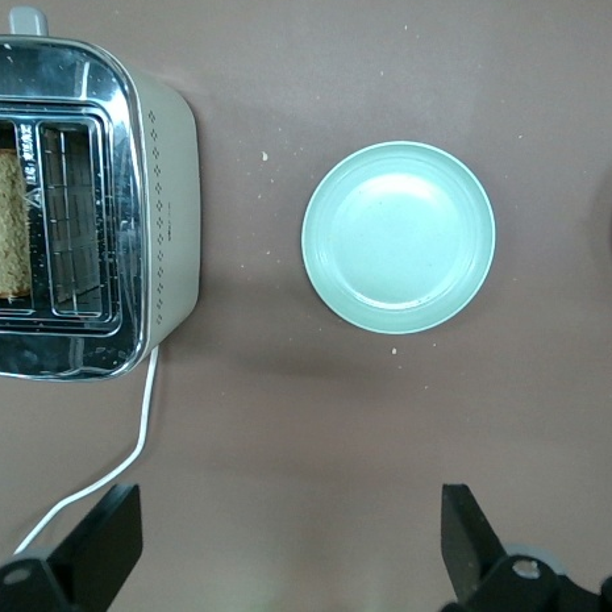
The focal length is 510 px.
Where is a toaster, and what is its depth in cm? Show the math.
Pixel: (100, 134)
Edge pixels: (54, 39), (72, 379)
Span in the image = sqrt((72 - 54)^2 + (379 - 39)^2) = 340 px
Physical span ≈ 24.3 cm
Depth = focal length * physical span / span in the image = 510 * 24.3 / 340 = 36.5 cm
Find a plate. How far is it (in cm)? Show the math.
Pixel: (398, 237)
Edge pixels: (302, 238), (494, 238)
Span in the image = 494 - 302 = 192 px
Physical span ≈ 19.9 cm
Depth = focal length * physical span / span in the image = 510 * 19.9 / 192 = 52.9 cm
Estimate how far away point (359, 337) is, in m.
0.575
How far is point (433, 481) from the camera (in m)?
0.616
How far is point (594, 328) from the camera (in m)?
0.570
